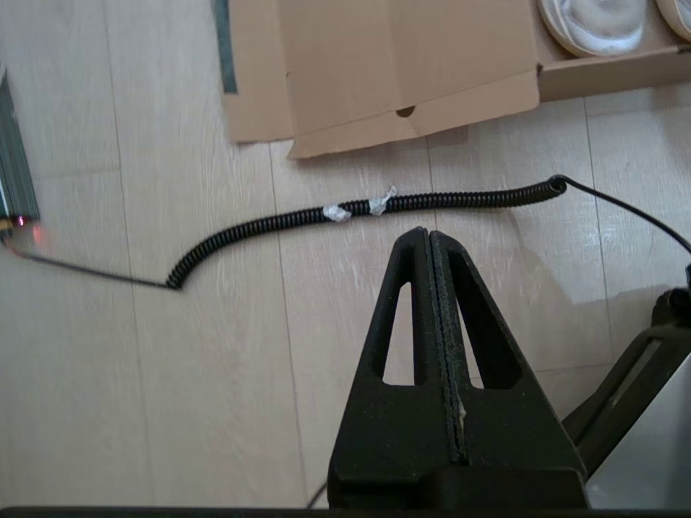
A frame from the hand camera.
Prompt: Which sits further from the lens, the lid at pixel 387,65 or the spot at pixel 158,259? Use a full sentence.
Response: Seen from the camera, of the spot at pixel 158,259 and the lid at pixel 387,65 the further one is the spot at pixel 158,259.

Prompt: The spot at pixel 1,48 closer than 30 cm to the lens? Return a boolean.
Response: False

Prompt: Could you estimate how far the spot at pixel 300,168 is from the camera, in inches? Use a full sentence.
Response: The spot at pixel 300,168 has a depth from the camera of 25.5 in.

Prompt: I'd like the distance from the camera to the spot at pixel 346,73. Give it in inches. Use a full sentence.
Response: In this image, the depth of the spot at pixel 346,73 is roughly 23.8 in.

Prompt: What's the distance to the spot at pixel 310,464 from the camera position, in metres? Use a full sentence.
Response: Seen from the camera, the spot at pixel 310,464 lies at a depth of 0.646 m.

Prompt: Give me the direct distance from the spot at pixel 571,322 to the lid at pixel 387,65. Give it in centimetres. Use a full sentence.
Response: Taking depth into account, the spot at pixel 571,322 and the lid at pixel 387,65 are 40.2 cm apart.

